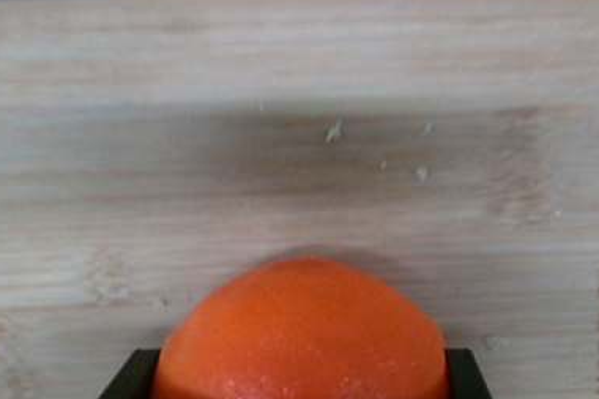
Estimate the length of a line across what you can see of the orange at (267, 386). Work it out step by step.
True size ≈ 6.5 cm
Edges: (153, 386), (446, 386)
Apparent size = 446 - 153 = 293 px
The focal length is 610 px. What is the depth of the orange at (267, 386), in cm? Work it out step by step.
Depth = focal length × true size / apparent size = 610 × 6.5 / 293 = 13.5 cm
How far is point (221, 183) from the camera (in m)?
0.177
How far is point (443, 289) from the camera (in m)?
0.185
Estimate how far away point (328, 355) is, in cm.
12.7
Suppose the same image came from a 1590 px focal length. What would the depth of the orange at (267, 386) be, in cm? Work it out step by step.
Depth = focal length × true size / apparent size = 1590 × 6.5 / 293 = 35.3 cm
